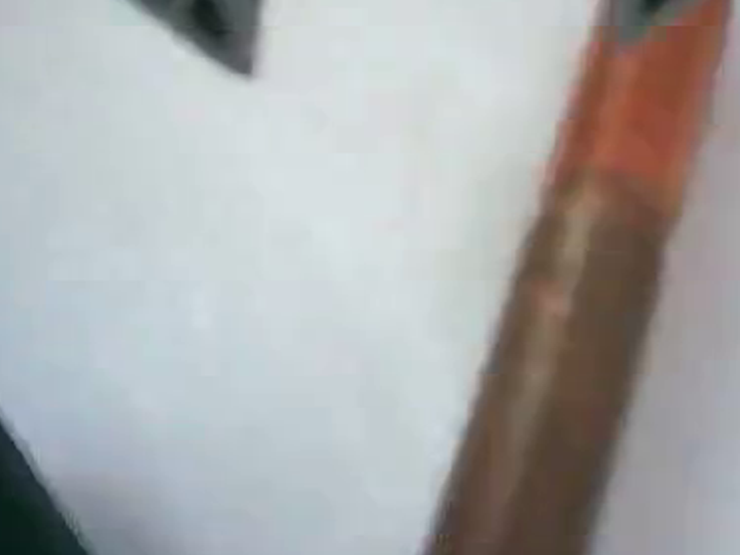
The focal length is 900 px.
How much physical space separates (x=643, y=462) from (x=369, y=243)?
0.08 m

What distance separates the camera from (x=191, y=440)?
0.20 metres

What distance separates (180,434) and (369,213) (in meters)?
0.07

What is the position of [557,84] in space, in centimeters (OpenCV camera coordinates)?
(3.3, -3.4, 15.8)

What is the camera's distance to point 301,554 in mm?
215

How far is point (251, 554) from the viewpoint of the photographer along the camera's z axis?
8.42 inches

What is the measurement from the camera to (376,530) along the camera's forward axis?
21.2 cm

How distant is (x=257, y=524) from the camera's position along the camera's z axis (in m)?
0.21

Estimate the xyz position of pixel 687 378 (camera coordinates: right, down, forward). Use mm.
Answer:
(66, 21, 196)

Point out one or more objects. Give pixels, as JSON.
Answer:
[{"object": "copper bolt", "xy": [559, 398]}]

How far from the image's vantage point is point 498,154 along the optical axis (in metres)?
0.17

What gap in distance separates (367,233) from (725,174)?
2.62 inches

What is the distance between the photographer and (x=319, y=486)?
20.4 cm

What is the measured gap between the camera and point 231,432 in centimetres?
19.4
